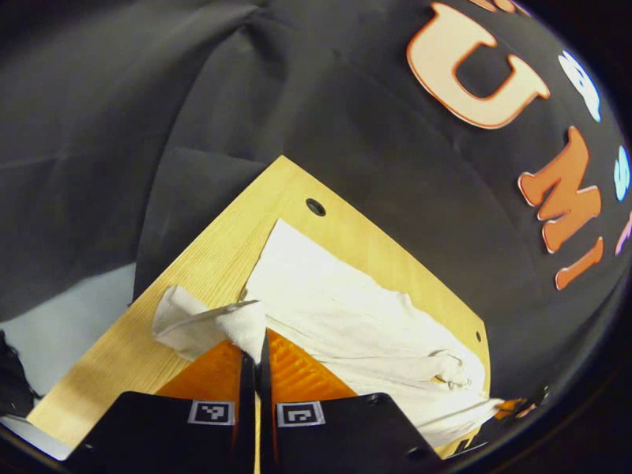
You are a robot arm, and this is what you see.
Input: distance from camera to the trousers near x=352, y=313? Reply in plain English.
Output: Roughly 379 mm.
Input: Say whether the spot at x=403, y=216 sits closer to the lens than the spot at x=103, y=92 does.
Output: No.
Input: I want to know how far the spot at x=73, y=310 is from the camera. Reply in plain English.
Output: About 499 mm from the camera.
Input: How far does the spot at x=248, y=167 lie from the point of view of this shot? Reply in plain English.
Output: Looks like 603 mm.
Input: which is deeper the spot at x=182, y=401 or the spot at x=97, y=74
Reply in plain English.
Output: The spot at x=97, y=74, by depth.
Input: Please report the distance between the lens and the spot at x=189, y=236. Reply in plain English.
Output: Estimated at 625 mm.
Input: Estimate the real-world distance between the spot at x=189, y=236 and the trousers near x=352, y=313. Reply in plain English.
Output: Somewhere around 492 mm.
